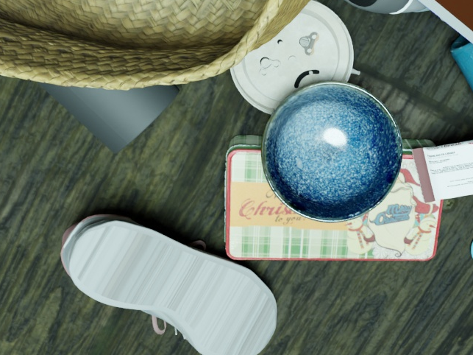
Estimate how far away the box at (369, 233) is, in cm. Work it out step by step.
Edges: (225, 202), (442, 203)
True size ≈ 20.6 cm
Size in pixels = sqrt((442 - 225)^2 + (203 - 202)^2) = 217 px
Focal length ≈ 670 px
Distance from the camera = focal length * true size / size in pixels = 670 * 20.6 / 217 = 63.6 cm
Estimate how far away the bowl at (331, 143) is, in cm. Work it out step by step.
Edges: (261, 149), (403, 149)
True size ≈ 11.9 cm
Size in pixels = 403 - 261 = 142 px
Distance from the camera = focal length * true size / size in pixels = 670 * 11.9 / 142 = 56.1 cm
